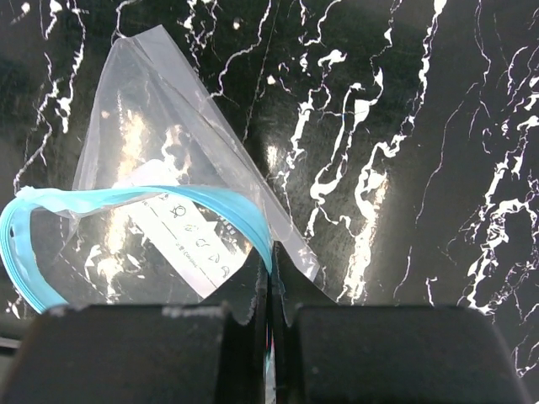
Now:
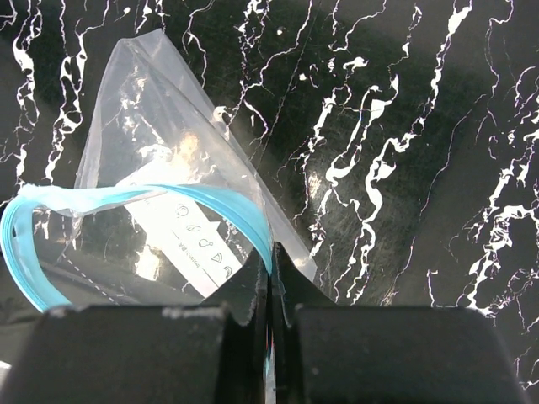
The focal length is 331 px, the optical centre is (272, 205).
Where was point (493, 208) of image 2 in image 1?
[488, 205]
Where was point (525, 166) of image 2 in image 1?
[520, 157]
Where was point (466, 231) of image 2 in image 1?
[464, 233]
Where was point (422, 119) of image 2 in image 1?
[411, 118]
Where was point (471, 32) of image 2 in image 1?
[459, 11]
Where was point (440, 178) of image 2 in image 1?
[434, 180]
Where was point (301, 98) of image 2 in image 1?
[273, 106]
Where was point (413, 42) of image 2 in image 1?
[396, 27]
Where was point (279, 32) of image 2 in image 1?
[235, 25]
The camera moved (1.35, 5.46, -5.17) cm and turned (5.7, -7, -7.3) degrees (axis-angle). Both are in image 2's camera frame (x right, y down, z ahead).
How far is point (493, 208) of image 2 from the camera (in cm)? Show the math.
Same point in image 1: (488, 205)
Lens distortion: small
Without the rotation = (488, 205) rotated by (-5.7, 7, 7.3) degrees = (549, 273)
Parallax in y = 273 - 208 = 65 px
Pixels from centre = 273 - 205 = 68 px
Depth = (focal length × move down - pixels from centre × move ahead) / parallax = (331 × 5.46 - 68 × (-5.17)) / 65 = (1807.26 - (-351.56)) / 65 = 2158.82 / 65 = 33.2 cm
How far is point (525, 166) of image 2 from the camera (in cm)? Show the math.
Same point in image 1: (520, 157)
Lens distortion: small
Without the rotation = (520, 157) rotated by (-5.7, 7, 7.3) degrees = (591, 225)
Parallax in x = 591 - 525 = 66 px
Pixels from centre = 591 - 272 = 319 px
Depth = (focal length × move right - pixels from centre × move ahead) / parallax = (331 × 1.35 - 319 × (-5.17)) / 66 = (446.85 - (-1649.23)) / 66 = 2096.08 / 66 = 31.8 cm
